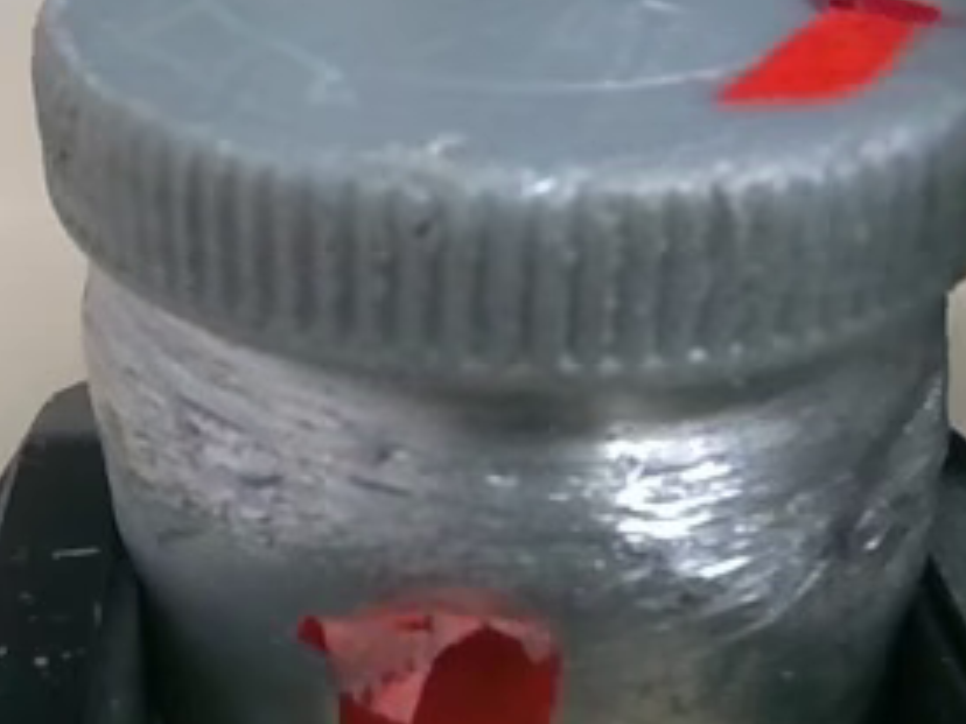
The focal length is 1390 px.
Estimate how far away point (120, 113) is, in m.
0.057
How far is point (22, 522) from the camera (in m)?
0.072
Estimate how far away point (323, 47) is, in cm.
6.1
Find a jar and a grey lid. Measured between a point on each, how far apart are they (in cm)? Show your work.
Jar: at (530, 211), depth ≈ 5.1 cm
Grey lid: at (376, 117), depth ≈ 5.5 cm
Difference in the image plane ≈ 0.7 cm
Depth difference = 5.5 - 5.1 = 0.4 cm
Distance = sqrt(difference in the image plane^2 + depth difference^2) = sqrt(0.7^2 + 0.4^2) = 0.8 cm
